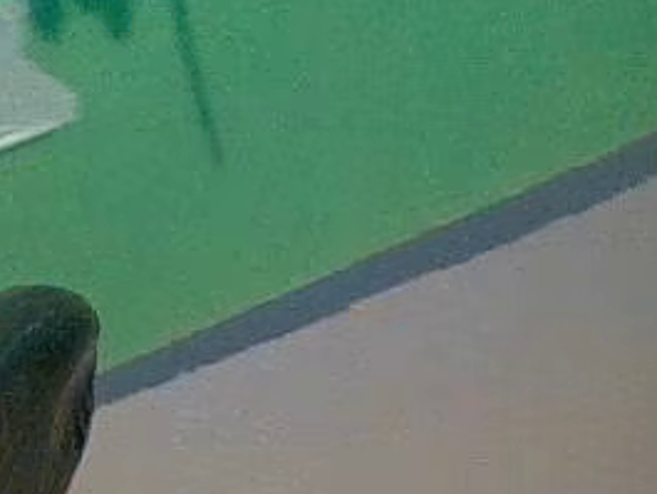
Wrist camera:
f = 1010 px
Q: Estimate how far from the lens the point at 353,242 is.
A) 261mm
B) 421mm
C) 161mm
A: B
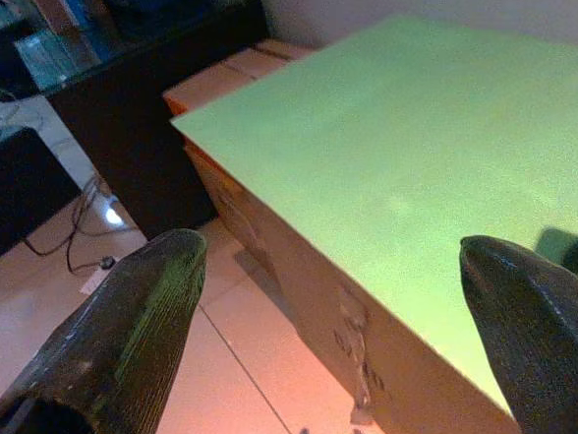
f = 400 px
Q: Estimate how far from the lens the point at 574,157 is.
A) 603mm
B) 363mm
C) 219mm
D) 1000mm
A: B
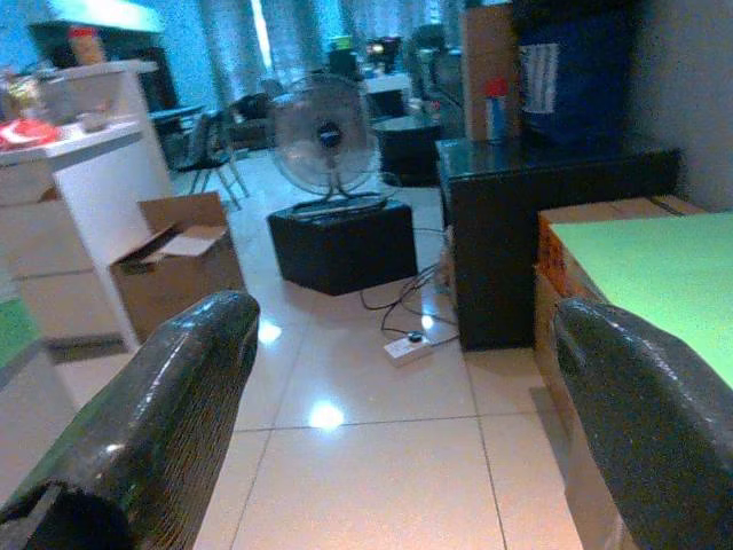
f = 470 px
Q: Estimate how far from the lens the point at 585,214 is.
A) 3019mm
B) 1447mm
C) 1002mm
D) 2090mm
A: C
